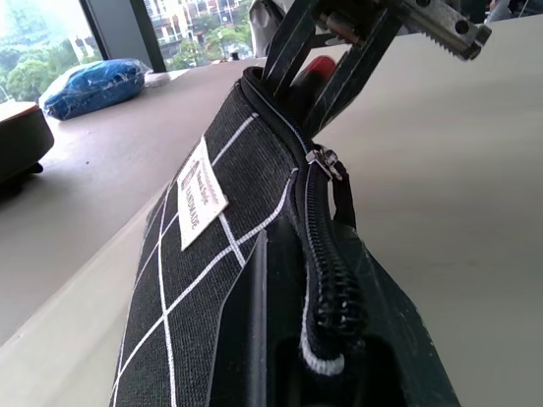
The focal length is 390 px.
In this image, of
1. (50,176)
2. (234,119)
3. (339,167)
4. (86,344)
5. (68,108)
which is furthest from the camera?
(68,108)

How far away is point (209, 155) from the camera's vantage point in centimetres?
16.2

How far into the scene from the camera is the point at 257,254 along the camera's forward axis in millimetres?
77

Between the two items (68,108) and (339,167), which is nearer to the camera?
(339,167)

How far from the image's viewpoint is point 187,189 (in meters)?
0.167

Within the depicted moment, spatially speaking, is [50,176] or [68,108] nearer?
[50,176]

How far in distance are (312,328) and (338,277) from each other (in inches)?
0.41

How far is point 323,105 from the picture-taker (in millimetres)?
149

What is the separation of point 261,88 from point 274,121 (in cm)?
2.1

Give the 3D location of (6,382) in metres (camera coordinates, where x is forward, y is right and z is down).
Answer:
(0.173, -0.122, 0.082)

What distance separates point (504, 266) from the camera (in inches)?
6.75

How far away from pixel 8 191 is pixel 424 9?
15.67 inches

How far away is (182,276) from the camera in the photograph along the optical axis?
136 millimetres

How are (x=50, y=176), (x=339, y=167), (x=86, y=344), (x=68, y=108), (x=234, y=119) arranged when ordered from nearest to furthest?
(x=339, y=167)
(x=234, y=119)
(x=86, y=344)
(x=50, y=176)
(x=68, y=108)

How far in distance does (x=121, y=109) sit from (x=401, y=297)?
1.953ft

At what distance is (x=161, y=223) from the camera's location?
7.11 inches

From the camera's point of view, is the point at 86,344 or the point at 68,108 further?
the point at 68,108

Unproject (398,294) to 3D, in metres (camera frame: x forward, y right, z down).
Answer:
(0.072, 0.024, 0.017)

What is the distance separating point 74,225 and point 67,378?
150mm

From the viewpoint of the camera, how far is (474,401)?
12.6 centimetres

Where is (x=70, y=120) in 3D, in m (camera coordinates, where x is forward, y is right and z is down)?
(0.597, -0.311, -0.129)

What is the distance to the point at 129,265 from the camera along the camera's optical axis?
9.13 inches

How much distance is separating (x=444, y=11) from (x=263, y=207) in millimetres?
97
